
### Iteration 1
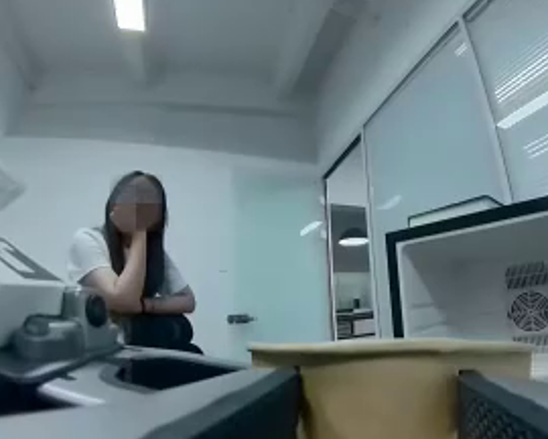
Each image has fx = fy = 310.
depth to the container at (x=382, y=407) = 0.3 feet

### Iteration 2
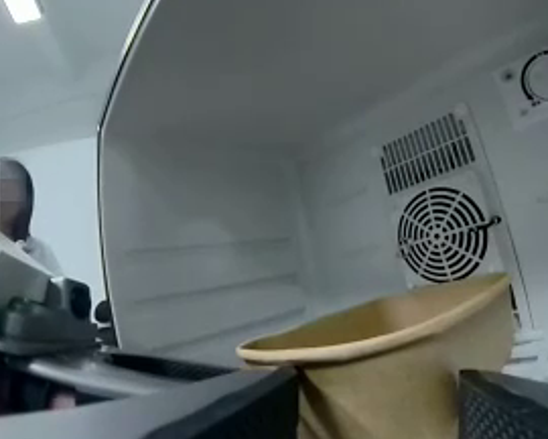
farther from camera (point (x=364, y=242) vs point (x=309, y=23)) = Point (x=364, y=242)
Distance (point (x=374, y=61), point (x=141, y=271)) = 0.8 feet
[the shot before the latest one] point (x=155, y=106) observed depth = 9.8 feet
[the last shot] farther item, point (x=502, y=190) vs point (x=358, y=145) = Point (x=358, y=145)
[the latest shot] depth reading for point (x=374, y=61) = 0.7 feet
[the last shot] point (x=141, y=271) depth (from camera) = 0.9 feet
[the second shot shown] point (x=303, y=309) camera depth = 1.1 feet
